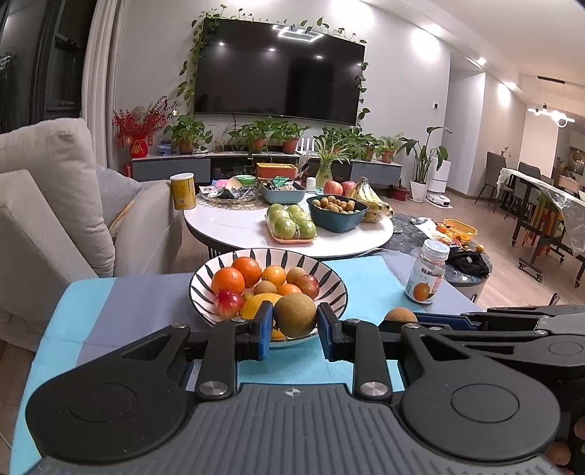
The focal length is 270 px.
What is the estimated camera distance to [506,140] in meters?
3.682

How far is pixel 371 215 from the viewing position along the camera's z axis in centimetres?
91.6

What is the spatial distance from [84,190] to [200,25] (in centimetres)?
231.3

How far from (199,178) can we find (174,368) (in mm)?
2324

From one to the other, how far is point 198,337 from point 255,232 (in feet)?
2.324

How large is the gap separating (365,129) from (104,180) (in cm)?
274.8

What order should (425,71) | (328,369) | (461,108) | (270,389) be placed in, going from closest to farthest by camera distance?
(270,389), (328,369), (425,71), (461,108)

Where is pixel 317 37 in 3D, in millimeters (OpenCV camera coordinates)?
(245, -2009, 2093)

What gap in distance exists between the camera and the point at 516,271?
168.9cm

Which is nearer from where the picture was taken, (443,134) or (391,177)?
(391,177)

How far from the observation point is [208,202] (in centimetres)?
100.2

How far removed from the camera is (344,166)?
8.612 feet

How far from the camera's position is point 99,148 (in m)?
1.674

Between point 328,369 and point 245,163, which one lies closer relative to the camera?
point 328,369

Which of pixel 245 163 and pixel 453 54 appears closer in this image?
pixel 245 163

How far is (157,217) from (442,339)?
0.836m

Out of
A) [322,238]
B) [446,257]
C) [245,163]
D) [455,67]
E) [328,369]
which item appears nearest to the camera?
[328,369]

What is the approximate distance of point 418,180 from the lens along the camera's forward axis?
10.183 feet

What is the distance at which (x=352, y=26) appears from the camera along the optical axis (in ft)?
7.051

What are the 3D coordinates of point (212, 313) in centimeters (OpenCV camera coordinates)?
(-8.6, 7.4, 28.0)

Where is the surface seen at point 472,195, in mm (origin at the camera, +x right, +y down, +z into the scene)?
(3058, -833, 3884)

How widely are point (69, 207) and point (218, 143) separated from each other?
6.865ft

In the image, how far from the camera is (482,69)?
2.984 meters
